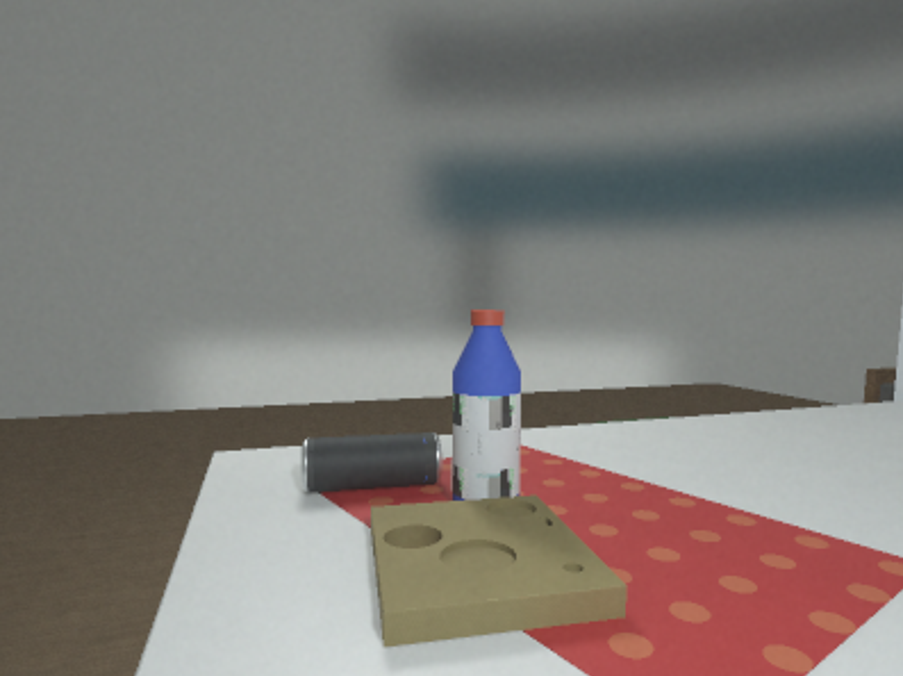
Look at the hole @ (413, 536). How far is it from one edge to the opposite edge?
1.6 in
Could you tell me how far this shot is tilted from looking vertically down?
87°
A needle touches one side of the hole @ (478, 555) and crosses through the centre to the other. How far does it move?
2.0 in
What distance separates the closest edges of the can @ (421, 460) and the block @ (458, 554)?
3.3 in
